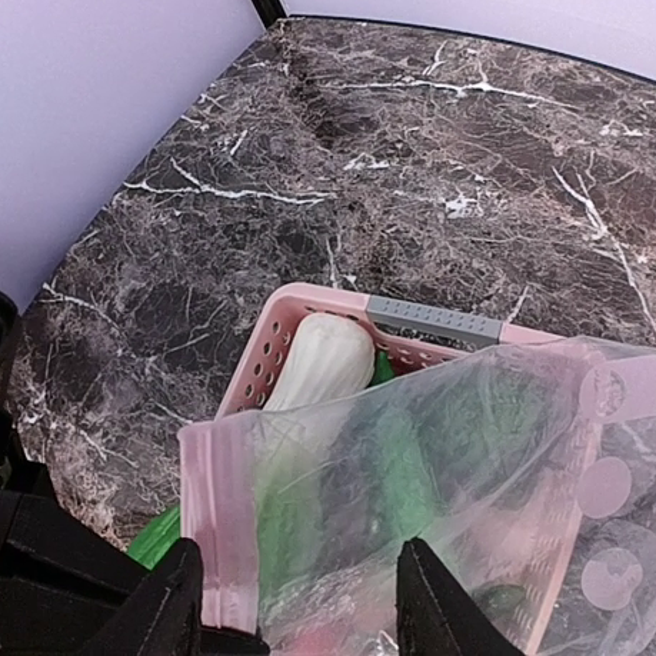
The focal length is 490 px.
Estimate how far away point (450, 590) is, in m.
0.071
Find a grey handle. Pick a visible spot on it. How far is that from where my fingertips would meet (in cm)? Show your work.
Where the fingertips would meet: at (300, 562), depth ≈ 9.4 cm
Grey handle: at (478, 330), depth ≈ 25.5 cm
Ahead = object depth − fingertip depth = 25.5 − 9.4 = 16.1 cm
Right of the fingertips ≈ 9.7 cm
Down from the fingertips ≈ -4.3 cm
Straight-line distance = √(ahead² + right² + down²) = √(16.1² + 9.7² + (-4.3)²) = 19.3 cm
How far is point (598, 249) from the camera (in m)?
0.331
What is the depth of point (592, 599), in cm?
20.9
